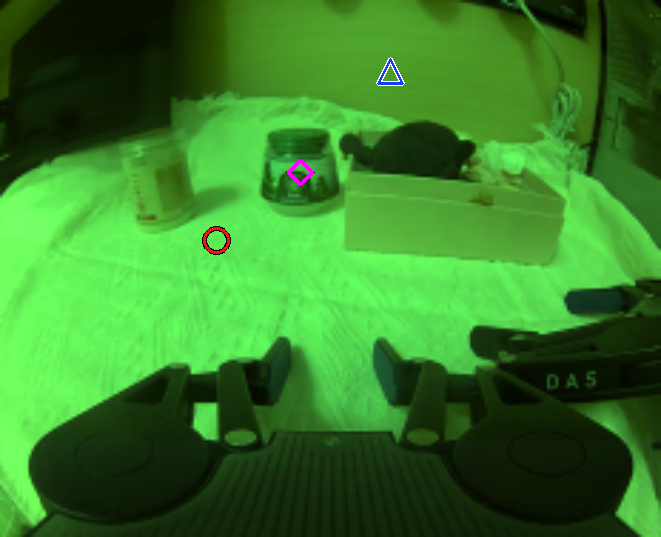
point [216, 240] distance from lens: 27.4 cm
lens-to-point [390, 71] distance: 39.8 cm
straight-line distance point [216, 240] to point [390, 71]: 36.3 cm
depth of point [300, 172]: 28.3 cm
